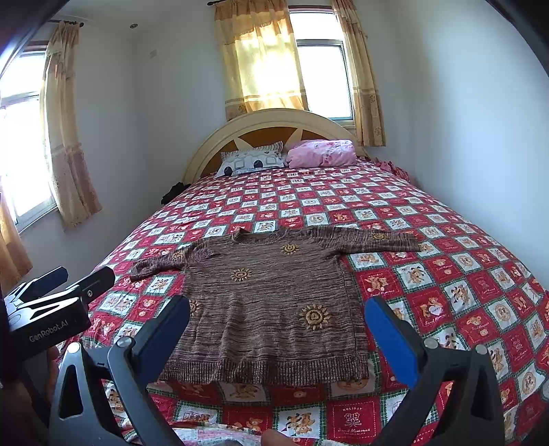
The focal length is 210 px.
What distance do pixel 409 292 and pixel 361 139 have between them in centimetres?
181.9

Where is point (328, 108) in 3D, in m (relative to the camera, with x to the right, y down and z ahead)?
(0.518, -1.270, 1.776)

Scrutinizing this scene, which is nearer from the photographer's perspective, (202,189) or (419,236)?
(419,236)

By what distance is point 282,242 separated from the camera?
2.029 ft

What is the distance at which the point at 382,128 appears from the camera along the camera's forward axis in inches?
65.50

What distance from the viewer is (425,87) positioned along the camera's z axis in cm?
124.4

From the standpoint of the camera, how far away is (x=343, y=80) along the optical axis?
160.9cm

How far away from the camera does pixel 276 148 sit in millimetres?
1779

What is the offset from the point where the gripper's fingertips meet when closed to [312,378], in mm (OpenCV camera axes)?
(54, 180, 134)

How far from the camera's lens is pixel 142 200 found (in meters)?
1.937

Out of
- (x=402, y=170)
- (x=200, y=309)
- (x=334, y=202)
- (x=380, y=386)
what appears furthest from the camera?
(x=402, y=170)

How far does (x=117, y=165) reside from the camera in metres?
1.526

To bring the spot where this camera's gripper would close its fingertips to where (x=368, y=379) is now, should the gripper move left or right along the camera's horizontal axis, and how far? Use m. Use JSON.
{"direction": "right", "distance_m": 0.144}

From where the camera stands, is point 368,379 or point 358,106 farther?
point 358,106

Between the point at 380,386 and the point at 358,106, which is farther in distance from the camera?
the point at 358,106

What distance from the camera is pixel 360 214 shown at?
0.733 meters

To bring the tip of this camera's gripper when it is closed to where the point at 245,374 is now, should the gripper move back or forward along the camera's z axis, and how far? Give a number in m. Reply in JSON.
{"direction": "forward", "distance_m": 0.147}

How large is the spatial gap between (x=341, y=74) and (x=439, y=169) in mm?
1343

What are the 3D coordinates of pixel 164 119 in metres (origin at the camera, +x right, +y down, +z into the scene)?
(-1.200, -1.249, 1.778)

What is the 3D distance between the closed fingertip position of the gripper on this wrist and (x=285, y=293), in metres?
0.306

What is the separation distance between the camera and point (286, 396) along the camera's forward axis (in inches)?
11.02

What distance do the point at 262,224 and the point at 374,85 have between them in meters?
1.855

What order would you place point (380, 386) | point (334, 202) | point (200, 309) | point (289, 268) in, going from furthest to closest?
point (334, 202) → point (289, 268) → point (200, 309) → point (380, 386)

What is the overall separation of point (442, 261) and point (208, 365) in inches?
22.02

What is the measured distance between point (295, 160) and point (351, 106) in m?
0.917

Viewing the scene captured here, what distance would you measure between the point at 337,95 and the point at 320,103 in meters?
0.197

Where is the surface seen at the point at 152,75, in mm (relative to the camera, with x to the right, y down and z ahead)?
(-1386, -1785, 1517)
